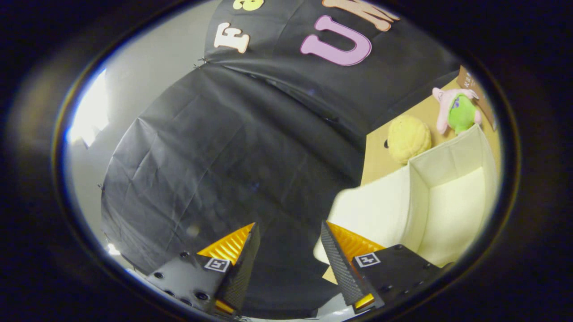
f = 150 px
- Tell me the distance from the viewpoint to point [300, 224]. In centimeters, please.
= 67.1
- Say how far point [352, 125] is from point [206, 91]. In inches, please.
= 37.8
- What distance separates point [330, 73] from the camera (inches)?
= 23.6
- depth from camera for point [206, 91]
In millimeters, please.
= 695
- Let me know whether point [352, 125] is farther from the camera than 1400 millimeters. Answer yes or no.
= No.
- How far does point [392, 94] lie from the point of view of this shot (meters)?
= 0.519
